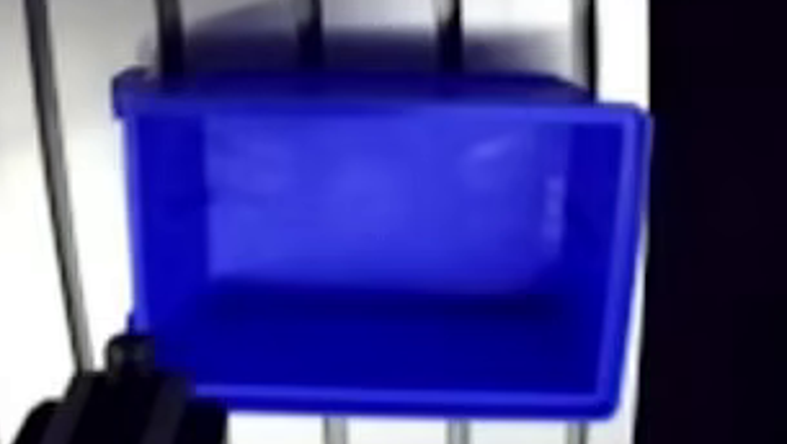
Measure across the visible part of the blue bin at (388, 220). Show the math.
True size ≈ 16.8 cm
Edge pixels: (133, 241), (636, 248)
Apparent size = √((636 - 133)² + (248 - 241)²) = 503 px
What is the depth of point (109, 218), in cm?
37.2
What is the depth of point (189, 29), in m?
0.345
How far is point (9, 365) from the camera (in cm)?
39.6
